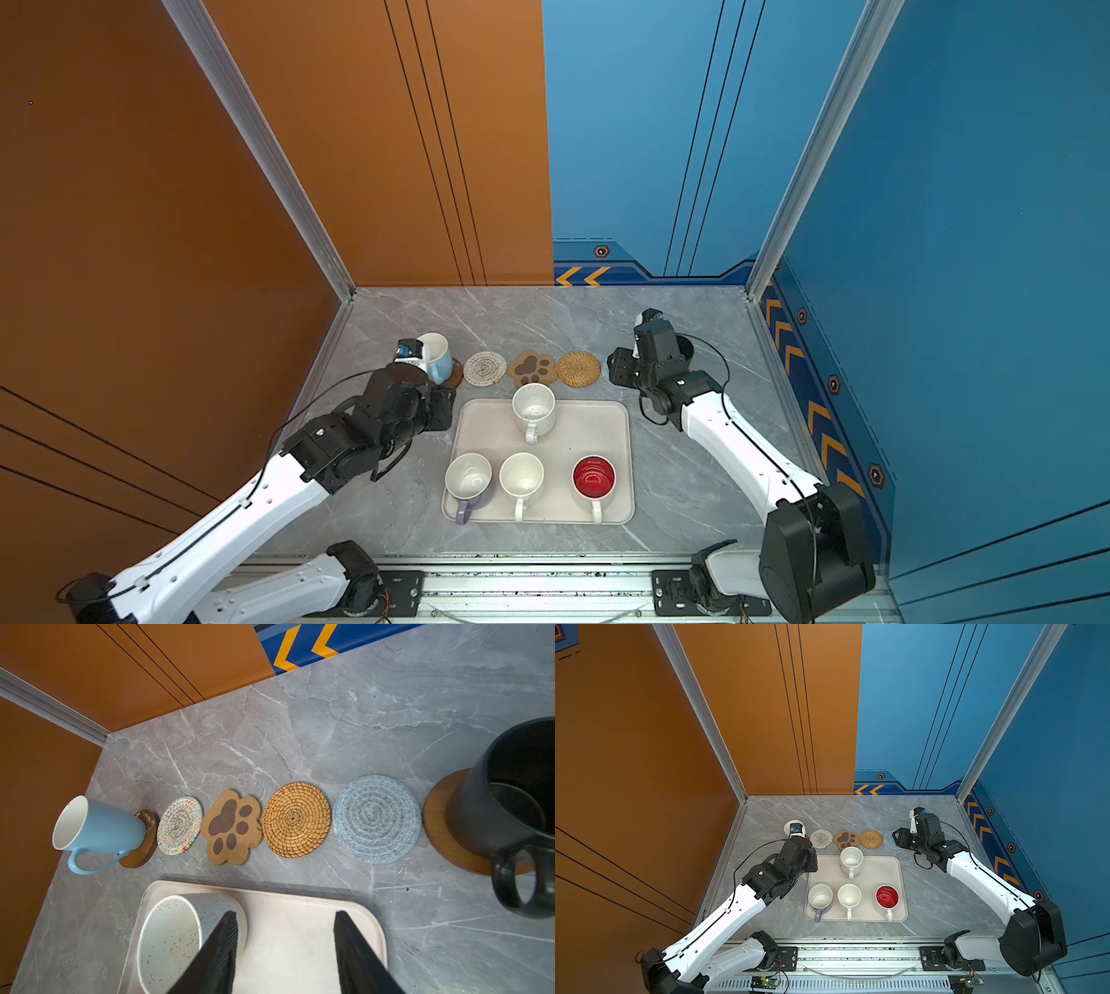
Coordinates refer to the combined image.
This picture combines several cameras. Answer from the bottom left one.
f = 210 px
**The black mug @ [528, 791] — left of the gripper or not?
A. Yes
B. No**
B

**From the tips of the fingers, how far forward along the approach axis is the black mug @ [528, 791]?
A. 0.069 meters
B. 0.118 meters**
B

